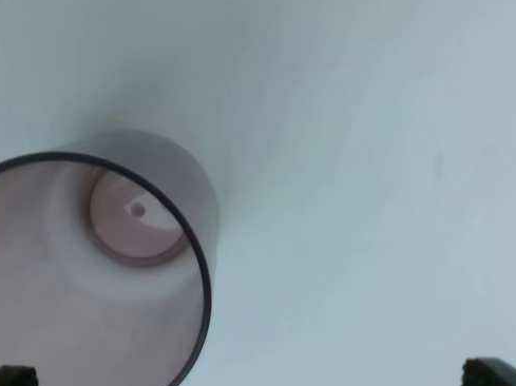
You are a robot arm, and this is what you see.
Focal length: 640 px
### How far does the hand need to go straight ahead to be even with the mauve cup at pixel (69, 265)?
9.8 centimetres

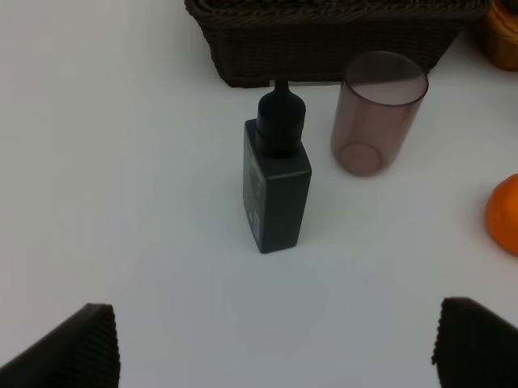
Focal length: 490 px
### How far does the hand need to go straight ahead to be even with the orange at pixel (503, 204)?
26.6 centimetres

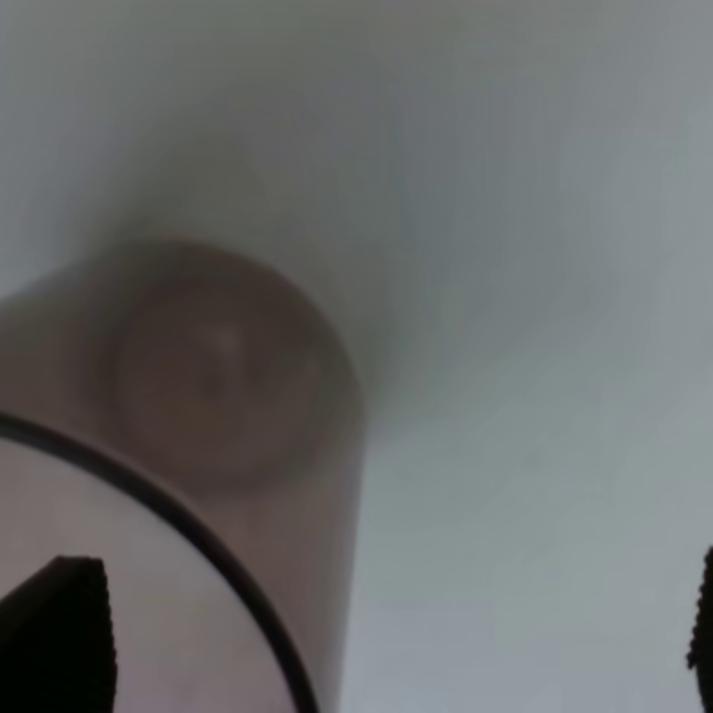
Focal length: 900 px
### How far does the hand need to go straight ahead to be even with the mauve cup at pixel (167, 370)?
4.0 centimetres

